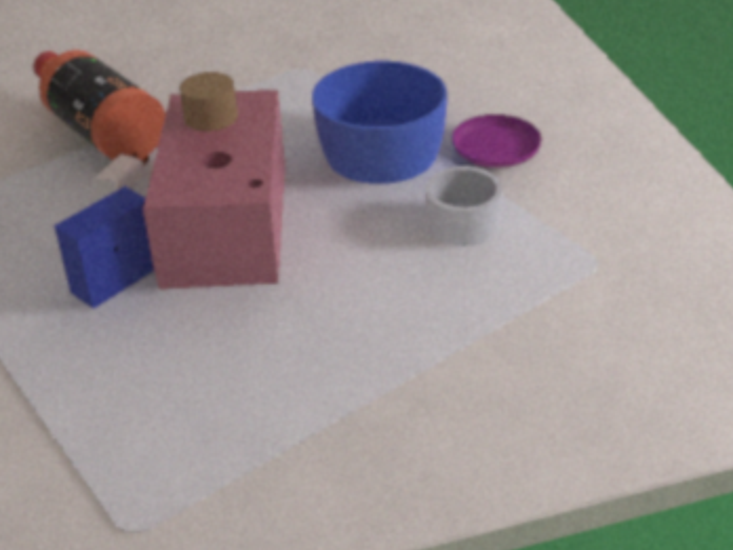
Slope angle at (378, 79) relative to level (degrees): 86°
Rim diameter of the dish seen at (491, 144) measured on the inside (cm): 7.9 cm
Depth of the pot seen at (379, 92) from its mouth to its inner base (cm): 5.8 cm
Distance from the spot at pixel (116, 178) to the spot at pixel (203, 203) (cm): 16.7 cm
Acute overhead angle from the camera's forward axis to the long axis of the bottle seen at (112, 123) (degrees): 39°
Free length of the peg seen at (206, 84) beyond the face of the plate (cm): 3.1 cm
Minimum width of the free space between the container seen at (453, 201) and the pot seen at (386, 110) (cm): 4.1 cm
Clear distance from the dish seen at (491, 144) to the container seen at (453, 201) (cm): 5.2 cm
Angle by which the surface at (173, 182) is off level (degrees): 0°
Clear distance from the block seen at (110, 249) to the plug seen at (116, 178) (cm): 7.6 cm
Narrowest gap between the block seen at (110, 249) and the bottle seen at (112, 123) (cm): 12.3 cm
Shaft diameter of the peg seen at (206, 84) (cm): 4.4 cm
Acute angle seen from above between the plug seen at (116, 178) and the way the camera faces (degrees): 27°
